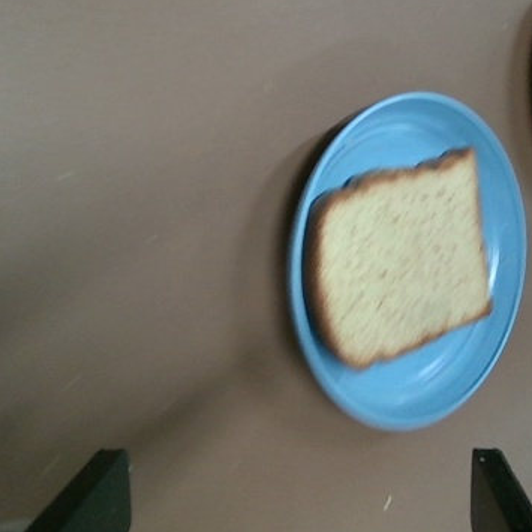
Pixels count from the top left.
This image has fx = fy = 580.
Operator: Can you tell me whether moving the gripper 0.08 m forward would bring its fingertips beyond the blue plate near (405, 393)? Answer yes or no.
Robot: no
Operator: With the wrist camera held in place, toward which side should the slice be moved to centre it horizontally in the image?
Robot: left
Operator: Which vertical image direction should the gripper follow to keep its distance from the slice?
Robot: down
